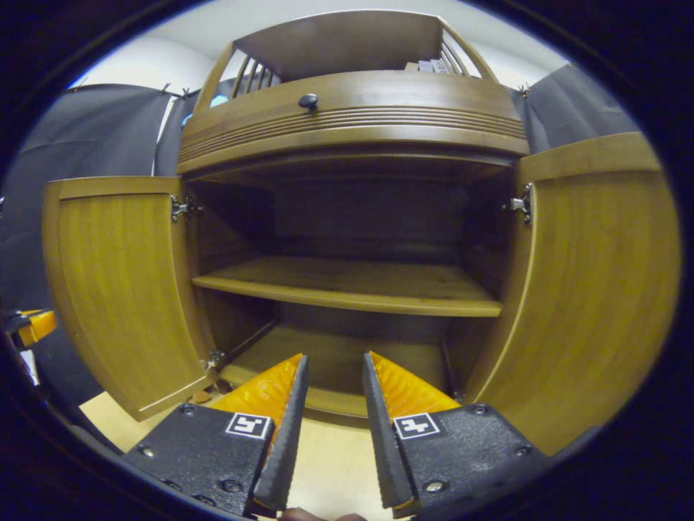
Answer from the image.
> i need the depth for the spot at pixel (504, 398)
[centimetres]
About 19.4 centimetres
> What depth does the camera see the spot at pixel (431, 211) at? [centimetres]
About 52.7 centimetres
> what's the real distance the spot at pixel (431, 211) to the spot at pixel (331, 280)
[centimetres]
About 32.0 centimetres
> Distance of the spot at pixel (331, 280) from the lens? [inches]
About 15.5 inches
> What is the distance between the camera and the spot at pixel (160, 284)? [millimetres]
About 307 millimetres
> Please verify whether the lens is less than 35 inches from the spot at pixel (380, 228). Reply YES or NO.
YES
